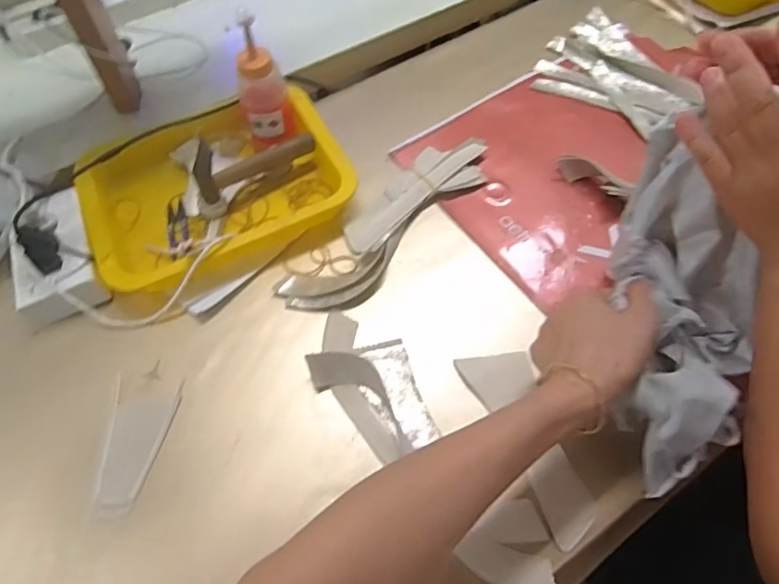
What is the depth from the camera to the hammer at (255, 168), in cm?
55.6
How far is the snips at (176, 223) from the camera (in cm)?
56.1
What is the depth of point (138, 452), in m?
0.449
